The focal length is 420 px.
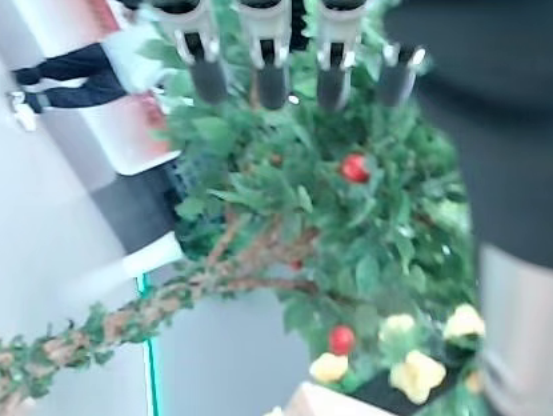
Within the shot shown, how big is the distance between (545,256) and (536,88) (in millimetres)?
41

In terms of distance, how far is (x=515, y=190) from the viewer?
0.261 ft

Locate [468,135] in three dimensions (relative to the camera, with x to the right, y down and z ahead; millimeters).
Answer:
(37, -14, 77)

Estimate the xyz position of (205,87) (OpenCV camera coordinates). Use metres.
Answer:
(-0.029, -0.050, 0.179)

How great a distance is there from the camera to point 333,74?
6.87 inches

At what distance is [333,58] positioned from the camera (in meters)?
0.166

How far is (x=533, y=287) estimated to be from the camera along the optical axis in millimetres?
93

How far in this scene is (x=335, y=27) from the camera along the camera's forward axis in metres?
0.150

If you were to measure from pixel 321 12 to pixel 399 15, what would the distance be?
0.079 metres

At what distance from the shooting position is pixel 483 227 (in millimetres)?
95

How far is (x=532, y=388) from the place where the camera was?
11.6 cm

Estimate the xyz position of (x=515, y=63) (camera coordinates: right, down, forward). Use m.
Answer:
(0.038, -0.023, 0.063)

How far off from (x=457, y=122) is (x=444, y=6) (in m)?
0.021

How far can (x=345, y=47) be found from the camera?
0.160 metres

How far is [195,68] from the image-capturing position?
0.551ft
